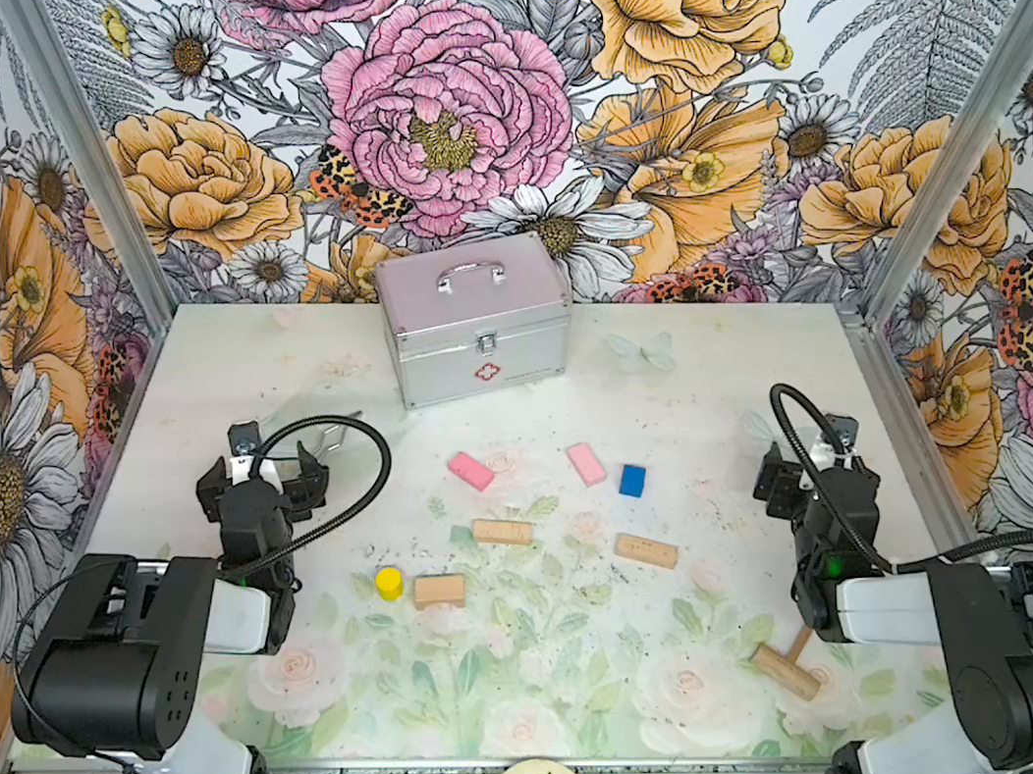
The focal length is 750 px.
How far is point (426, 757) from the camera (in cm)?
80.3
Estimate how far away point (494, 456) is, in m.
1.05
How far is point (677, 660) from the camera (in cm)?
87.6
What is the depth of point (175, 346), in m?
1.18
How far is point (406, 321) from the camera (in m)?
1.00
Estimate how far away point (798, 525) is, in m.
0.82
